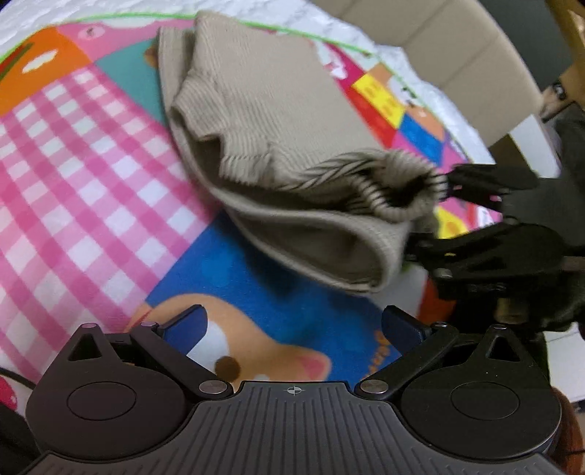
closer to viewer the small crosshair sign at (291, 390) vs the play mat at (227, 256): the small crosshair sign
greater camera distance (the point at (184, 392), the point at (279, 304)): the point at (279, 304)
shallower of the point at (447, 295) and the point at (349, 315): the point at (447, 295)
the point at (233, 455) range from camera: 3.9 cm
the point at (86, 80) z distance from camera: 14.2 cm
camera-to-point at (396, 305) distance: 21.4 cm
